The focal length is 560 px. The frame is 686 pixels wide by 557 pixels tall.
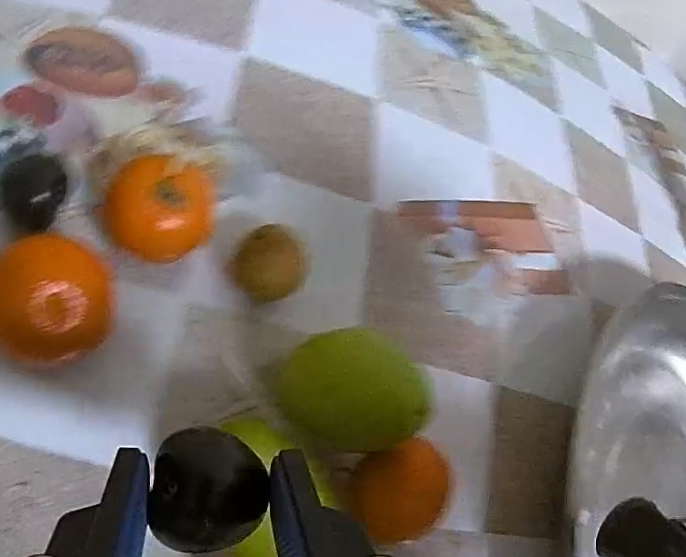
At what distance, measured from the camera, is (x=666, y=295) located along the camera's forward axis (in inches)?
10.86

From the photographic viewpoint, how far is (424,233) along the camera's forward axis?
24.4cm

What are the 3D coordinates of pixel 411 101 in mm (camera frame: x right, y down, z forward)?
(38, -89, 274)

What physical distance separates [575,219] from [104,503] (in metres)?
0.287

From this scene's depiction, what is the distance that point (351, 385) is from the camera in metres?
0.157

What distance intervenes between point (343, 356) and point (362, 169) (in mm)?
107

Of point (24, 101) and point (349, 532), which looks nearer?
point (349, 532)

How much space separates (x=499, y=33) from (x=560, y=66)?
56mm

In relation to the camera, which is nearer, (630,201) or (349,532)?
(349,532)

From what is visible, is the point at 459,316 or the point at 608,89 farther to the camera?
the point at 608,89

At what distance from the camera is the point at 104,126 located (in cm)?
19.8

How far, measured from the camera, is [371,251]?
228 mm

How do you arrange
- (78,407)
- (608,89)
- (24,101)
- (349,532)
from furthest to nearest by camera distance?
1. (608,89)
2. (24,101)
3. (78,407)
4. (349,532)

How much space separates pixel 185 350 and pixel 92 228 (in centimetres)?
5.5

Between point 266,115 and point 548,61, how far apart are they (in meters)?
0.237

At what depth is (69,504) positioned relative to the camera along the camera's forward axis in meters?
0.145

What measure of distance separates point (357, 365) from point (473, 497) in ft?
0.305

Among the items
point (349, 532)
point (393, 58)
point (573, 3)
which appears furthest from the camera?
point (573, 3)

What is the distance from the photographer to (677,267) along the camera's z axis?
34.5 cm

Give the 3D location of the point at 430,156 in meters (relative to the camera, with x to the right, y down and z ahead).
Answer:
(0.044, -0.058, 0.264)

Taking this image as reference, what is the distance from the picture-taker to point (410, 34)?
297 millimetres

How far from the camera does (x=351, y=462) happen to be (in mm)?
182

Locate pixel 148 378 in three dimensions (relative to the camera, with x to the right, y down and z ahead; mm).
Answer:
(-63, 33, 172)
